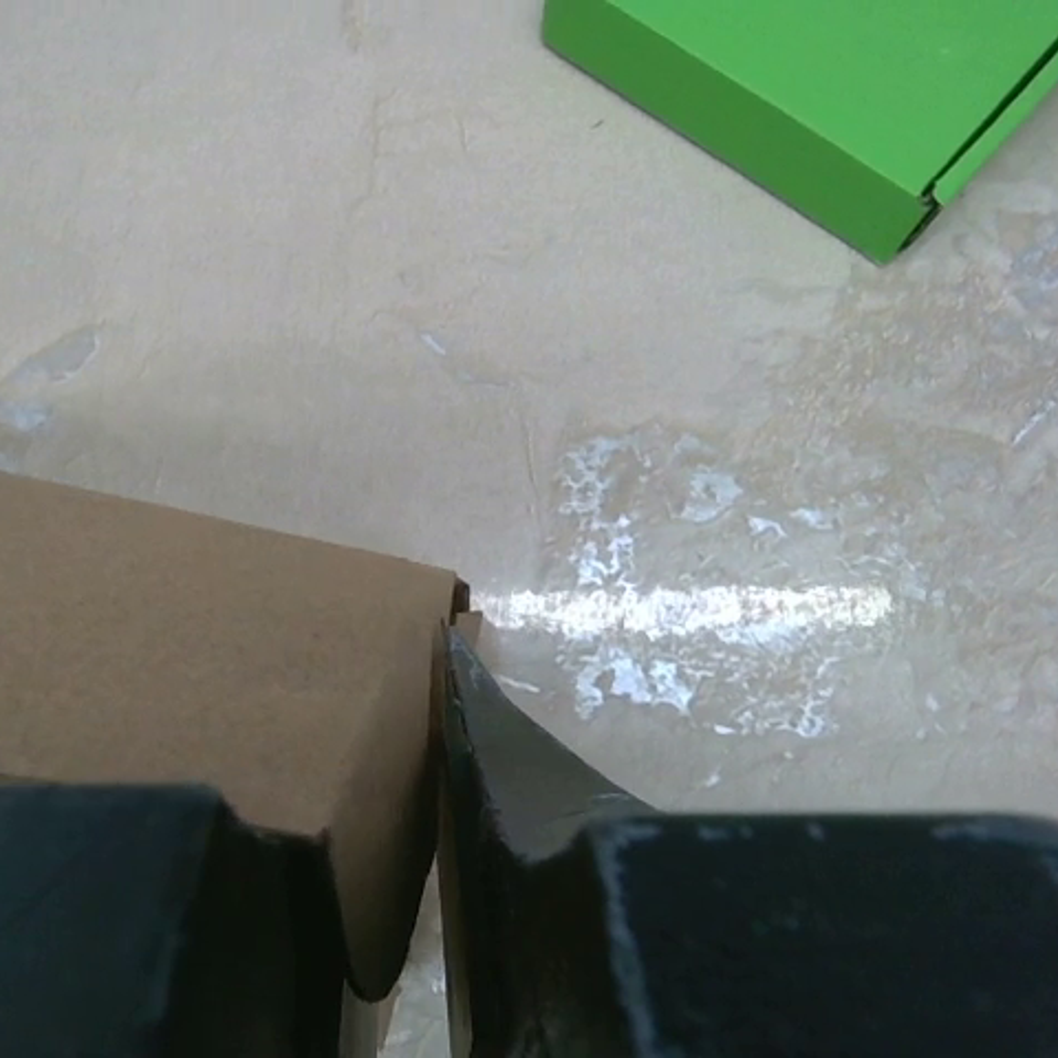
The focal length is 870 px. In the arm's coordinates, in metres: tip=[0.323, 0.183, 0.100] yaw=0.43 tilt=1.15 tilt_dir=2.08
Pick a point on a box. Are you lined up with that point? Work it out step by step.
Box: at (862, 111)
Spot straight below the gripper: (469, 691)
Error right in the image ≈ 0.108 m
Error up in the image ≈ 0.142 m
Image right, in the arm's axes = (cos(yaw), sin(yaw)) = (cos(0.43), sin(0.43)) = (0.909, 0.417)
Image up, in the arm's axes = (-sin(yaw), cos(yaw)) = (-0.417, 0.909)
Move = error right × image right + error up × image up = 0.108 × (0.909, 0.417) + 0.142 × (-0.417, 0.909) = (0.039, 0.174) m
Goal = tip + move = (0.323, 0.183) + (0.039, 0.174) = (0.362, 0.357) m
Distance to move = √(0.039² + 0.174²) = 0.178 m
Lined up (within 0.02 m)? 0.178 ≥ 0.02, so no
